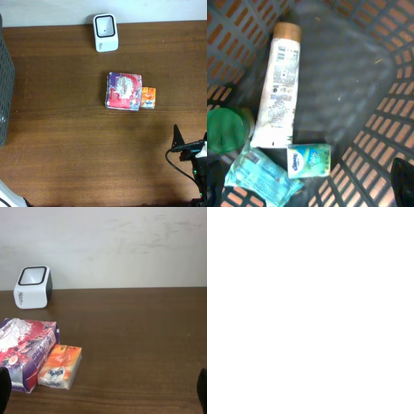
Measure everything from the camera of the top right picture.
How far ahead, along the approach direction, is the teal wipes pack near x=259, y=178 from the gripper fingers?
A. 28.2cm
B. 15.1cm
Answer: B
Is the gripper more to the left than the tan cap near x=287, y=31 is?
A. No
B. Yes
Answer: A
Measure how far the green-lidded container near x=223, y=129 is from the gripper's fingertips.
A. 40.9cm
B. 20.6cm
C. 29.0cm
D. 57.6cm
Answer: B
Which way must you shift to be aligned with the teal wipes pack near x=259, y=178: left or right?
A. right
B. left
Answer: B
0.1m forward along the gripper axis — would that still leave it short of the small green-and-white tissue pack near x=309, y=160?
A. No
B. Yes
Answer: B
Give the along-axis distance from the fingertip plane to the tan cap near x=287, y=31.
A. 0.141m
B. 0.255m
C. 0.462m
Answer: B
